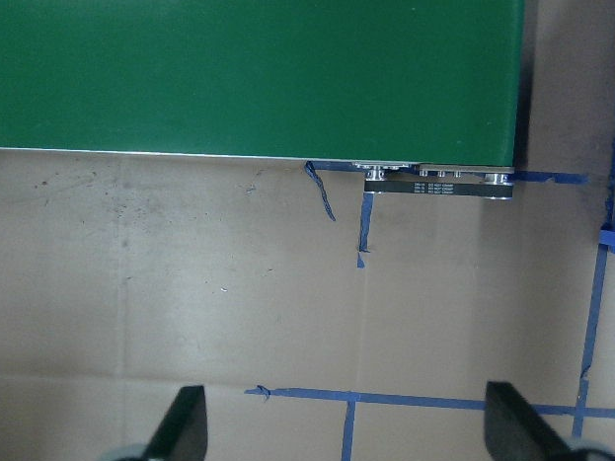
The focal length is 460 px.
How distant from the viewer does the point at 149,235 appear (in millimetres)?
470

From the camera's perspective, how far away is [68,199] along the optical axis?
1.537 ft

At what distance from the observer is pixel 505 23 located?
37.2cm

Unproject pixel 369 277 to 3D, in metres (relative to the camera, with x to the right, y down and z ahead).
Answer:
(0.063, 0.048, 0.467)

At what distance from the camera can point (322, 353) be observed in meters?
0.477

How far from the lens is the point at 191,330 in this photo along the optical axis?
0.479m

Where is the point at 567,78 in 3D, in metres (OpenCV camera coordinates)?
(0.250, -0.146, 0.439)

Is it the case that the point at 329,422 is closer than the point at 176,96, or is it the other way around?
the point at 176,96

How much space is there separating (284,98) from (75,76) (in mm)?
179

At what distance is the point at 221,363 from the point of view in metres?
0.482

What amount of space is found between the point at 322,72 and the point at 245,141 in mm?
86

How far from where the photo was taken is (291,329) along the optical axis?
0.475m

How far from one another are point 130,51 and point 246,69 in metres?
0.099

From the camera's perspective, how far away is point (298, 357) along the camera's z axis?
478 mm

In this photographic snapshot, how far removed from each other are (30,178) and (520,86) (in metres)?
0.496

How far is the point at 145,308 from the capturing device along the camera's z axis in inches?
18.82

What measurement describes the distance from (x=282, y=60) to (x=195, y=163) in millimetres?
142

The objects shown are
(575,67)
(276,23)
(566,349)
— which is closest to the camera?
(276,23)

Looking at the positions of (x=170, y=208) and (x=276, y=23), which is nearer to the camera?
(x=276, y=23)

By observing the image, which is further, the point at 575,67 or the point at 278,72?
the point at 575,67

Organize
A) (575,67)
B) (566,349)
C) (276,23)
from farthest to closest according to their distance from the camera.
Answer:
(566,349)
(575,67)
(276,23)

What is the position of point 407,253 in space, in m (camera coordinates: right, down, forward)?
(0.101, 0.023, 0.463)

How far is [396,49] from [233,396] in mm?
373
